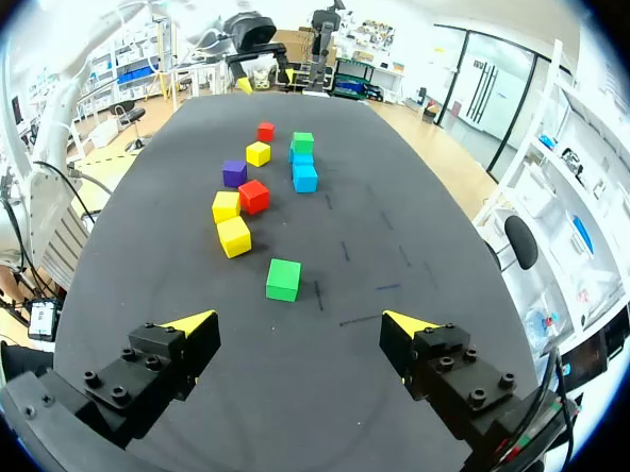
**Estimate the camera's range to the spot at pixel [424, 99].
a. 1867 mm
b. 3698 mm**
b.

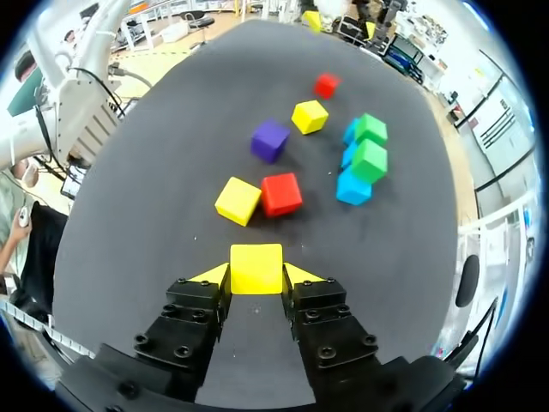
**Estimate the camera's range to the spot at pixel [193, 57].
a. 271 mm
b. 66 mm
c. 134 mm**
a.

